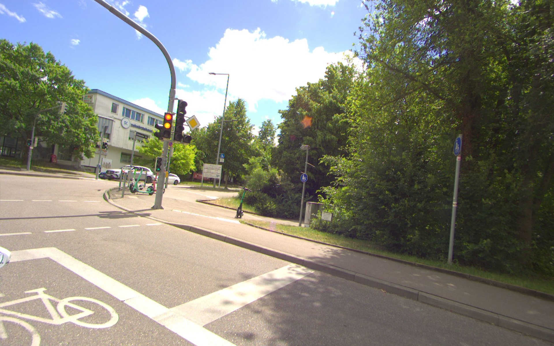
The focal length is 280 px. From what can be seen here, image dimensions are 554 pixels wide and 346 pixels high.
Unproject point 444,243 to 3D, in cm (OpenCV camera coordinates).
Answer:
(441, 159, 757)

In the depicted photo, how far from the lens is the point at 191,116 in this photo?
10193 mm

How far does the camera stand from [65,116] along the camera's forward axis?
28.9 m

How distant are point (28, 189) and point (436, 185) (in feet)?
47.7

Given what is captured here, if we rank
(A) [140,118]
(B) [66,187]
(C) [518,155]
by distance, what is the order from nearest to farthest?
(C) [518,155], (B) [66,187], (A) [140,118]

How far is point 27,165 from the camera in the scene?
30.1m

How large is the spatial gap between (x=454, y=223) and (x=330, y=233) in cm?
583

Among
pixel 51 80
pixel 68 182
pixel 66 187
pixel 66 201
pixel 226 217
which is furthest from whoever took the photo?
pixel 51 80

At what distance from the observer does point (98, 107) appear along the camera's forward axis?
38.1 meters

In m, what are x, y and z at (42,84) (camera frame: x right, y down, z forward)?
(-22.61, -8.93, 27.28)

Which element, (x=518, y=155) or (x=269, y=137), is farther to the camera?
(x=269, y=137)

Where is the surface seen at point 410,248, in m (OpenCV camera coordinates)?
(3.57, 1.76, 7.68)

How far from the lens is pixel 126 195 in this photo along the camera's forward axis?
12.2 metres

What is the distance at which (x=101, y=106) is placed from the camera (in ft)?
126

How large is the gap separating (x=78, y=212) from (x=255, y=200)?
12305 mm

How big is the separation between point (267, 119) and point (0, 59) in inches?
1043

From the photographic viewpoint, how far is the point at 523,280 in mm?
6515

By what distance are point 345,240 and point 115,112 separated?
138 feet

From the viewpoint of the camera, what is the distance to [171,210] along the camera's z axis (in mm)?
9568

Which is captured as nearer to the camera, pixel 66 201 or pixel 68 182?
pixel 66 201

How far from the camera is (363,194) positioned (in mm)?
8135

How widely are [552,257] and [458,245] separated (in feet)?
14.2

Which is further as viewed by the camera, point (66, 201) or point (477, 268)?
point (66, 201)
